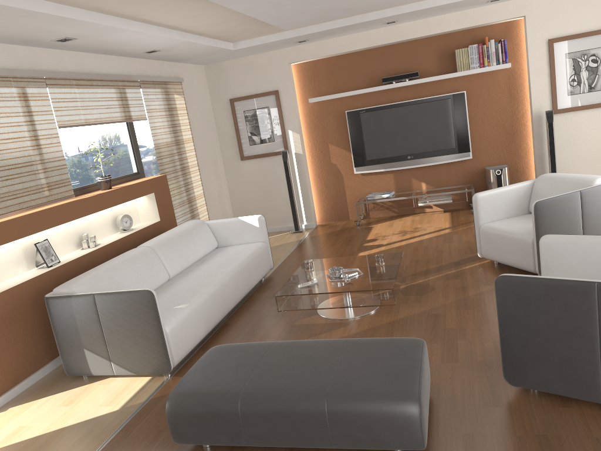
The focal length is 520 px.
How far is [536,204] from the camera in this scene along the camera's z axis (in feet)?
13.1

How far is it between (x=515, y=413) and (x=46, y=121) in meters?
4.09

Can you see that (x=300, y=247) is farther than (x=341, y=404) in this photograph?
Yes

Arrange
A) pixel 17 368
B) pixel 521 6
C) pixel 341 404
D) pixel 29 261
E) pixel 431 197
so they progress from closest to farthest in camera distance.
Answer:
pixel 341 404 < pixel 17 368 < pixel 29 261 < pixel 521 6 < pixel 431 197

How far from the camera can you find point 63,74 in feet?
15.1

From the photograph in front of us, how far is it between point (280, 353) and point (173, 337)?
1.04 m

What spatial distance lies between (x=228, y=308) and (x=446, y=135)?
4042mm

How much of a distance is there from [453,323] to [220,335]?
180 cm

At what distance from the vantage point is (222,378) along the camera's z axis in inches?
106

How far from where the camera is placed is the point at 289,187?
7256mm

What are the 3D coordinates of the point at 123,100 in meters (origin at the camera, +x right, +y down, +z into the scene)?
(-1.85, -1.30, 5.45)

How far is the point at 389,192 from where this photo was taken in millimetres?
7167

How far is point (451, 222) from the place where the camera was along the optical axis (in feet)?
21.3

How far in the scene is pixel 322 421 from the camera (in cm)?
239

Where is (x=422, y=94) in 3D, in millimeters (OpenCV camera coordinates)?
(1628, -1745, 6957)

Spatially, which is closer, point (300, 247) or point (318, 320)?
point (318, 320)

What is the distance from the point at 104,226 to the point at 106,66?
5.29ft

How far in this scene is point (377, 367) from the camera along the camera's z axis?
254cm

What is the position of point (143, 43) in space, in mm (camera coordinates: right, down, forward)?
(-1514, -1752, 5019)

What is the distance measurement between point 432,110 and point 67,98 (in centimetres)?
445

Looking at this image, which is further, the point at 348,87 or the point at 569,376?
the point at 348,87

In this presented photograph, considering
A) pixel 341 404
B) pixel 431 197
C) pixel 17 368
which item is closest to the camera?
pixel 341 404

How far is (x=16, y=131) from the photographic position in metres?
4.06
